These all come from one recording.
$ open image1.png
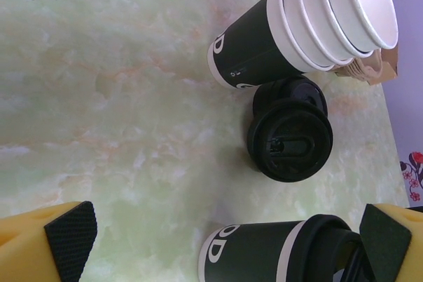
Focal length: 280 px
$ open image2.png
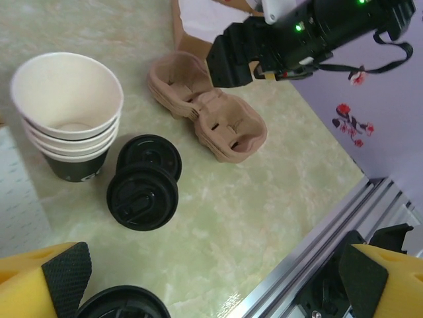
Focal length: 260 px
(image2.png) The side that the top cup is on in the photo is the left.
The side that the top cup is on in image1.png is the right.
